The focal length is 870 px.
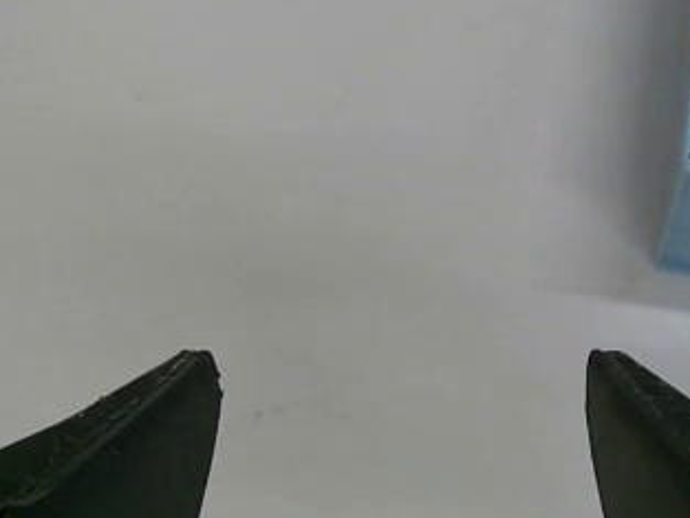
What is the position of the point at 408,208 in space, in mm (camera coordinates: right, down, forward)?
(27, -21, 352)

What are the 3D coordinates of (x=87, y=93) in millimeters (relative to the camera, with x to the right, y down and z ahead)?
(-117, -76, 409)

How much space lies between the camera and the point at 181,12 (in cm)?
42.0

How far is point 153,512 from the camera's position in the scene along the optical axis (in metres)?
0.117

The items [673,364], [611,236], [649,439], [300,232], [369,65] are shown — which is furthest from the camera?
[369,65]

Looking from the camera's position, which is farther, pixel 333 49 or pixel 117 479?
pixel 333 49

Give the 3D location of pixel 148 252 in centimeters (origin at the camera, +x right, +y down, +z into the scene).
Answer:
(-8.0, -0.3, 36.6)

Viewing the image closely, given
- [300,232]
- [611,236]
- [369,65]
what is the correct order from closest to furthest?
1. [611,236]
2. [300,232]
3. [369,65]

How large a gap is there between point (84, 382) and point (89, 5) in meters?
0.193

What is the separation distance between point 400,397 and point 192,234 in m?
0.113

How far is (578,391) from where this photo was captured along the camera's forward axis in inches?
12.05

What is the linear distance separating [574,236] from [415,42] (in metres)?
0.119

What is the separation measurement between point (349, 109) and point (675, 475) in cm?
30.4

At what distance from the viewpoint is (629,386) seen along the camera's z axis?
4.57 inches

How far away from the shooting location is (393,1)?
15.74 inches

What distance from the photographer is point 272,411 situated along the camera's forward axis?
1.070 feet

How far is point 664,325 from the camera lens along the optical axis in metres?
0.310

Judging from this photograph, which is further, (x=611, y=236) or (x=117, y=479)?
(x=611, y=236)

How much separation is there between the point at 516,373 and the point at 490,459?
3.3 centimetres

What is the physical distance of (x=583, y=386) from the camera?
1.006 ft

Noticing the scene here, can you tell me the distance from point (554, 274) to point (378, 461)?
98 mm

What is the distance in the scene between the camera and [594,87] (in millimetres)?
360

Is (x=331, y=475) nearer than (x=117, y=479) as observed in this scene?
No
